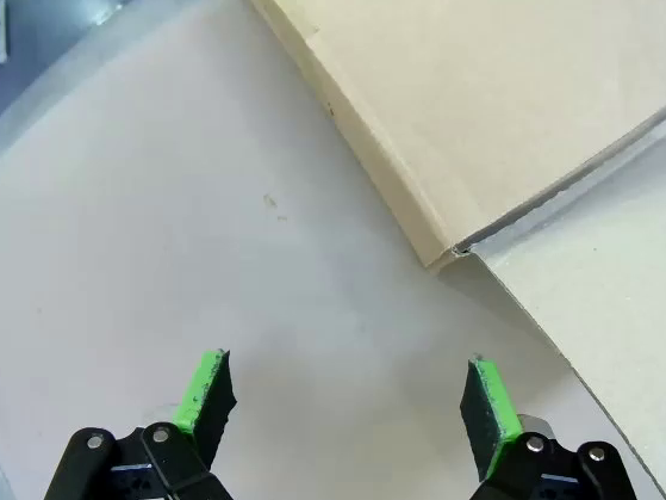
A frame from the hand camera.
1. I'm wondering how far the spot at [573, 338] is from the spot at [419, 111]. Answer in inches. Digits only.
3.3
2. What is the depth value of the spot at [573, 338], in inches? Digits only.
3.8
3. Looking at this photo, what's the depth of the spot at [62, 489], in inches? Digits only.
2.7
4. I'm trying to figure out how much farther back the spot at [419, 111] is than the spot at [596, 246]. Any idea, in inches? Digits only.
0.9
